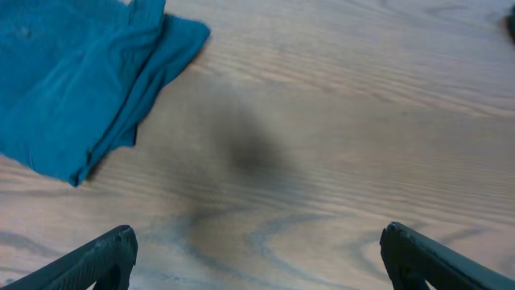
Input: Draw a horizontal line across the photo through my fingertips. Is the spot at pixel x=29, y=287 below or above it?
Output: below
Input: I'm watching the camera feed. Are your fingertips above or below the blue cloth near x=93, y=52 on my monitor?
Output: below
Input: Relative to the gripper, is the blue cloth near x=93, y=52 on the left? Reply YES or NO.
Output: YES
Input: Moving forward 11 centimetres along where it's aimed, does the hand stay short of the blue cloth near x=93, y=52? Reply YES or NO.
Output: YES
